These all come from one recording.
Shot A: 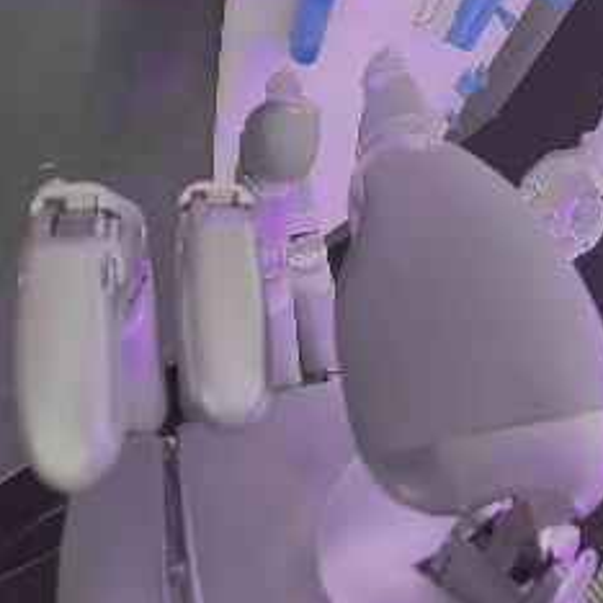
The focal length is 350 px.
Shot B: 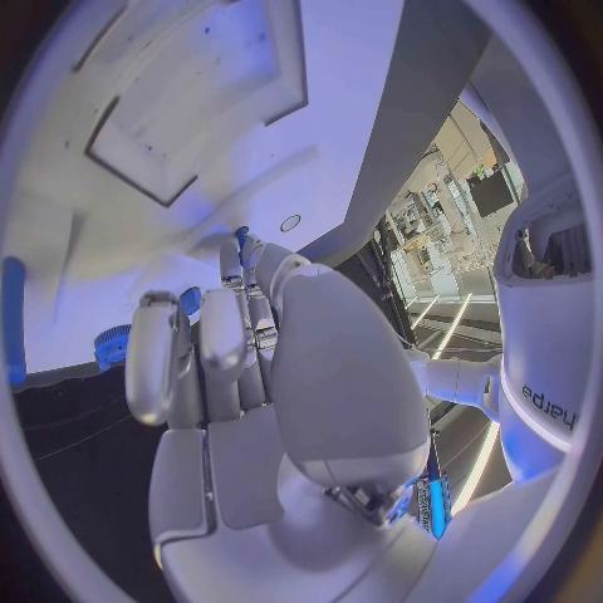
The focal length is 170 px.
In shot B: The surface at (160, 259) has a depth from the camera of 98 millimeters.
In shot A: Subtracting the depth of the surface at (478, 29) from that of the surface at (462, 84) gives 124 millimeters.
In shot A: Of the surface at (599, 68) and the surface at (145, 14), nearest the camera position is the surface at (145, 14).
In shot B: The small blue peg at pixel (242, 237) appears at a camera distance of 124 millimeters.
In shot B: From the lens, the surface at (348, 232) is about 324 millimeters away.
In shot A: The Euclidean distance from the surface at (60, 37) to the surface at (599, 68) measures 853 millimeters.
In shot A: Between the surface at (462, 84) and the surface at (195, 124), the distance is 287 millimeters.
